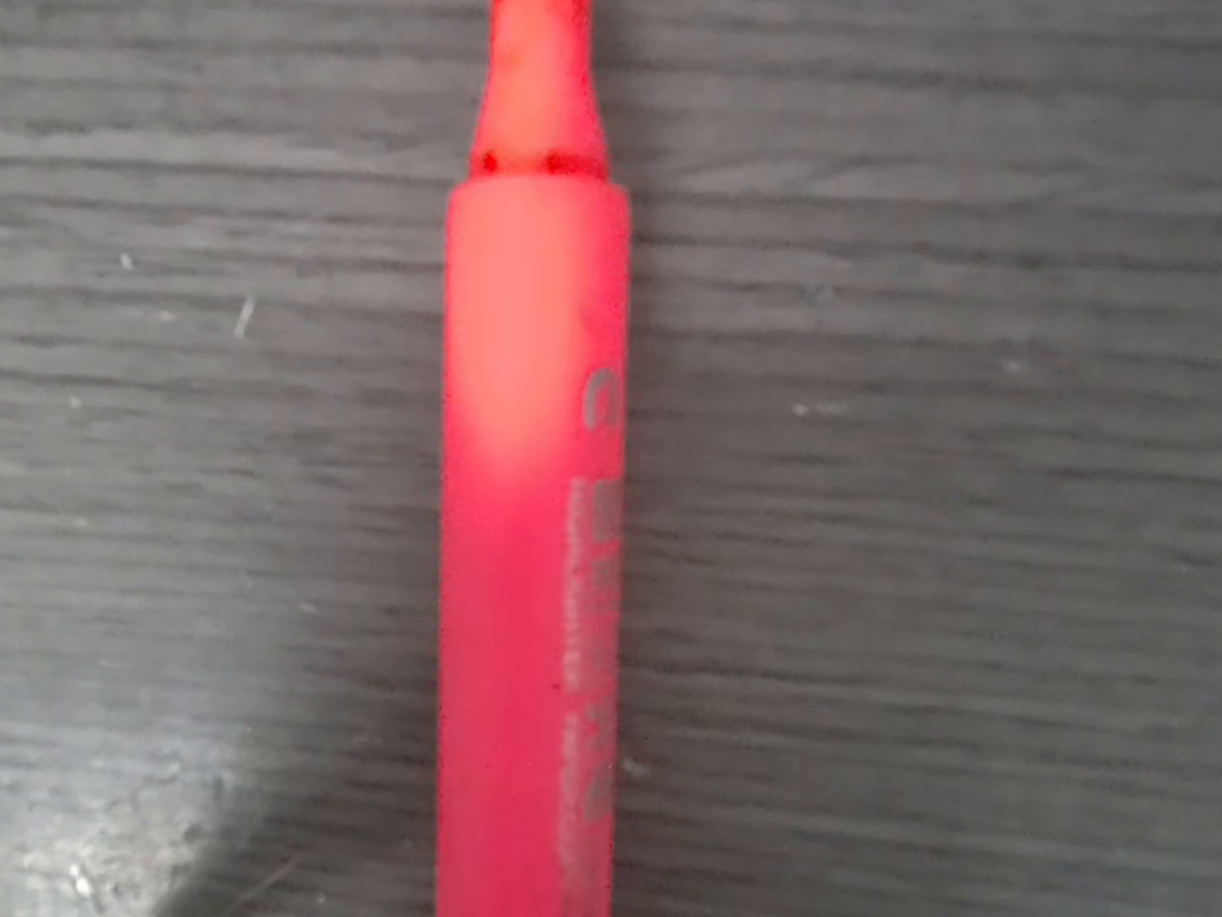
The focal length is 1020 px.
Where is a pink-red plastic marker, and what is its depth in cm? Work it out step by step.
Position in the image: (528, 605)
Edge pixels: (440, 591), (620, 595)
Size in the image = √((620 − 440)² + (595 − 591)²) = 180 px
True size ≈ 1.4 cm
Distance = focal length × true size / size in the image = 1020 × 1.4 / 180 = 7.9 cm
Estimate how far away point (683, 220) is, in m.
0.088
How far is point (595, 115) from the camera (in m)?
0.079
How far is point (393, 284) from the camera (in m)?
0.092
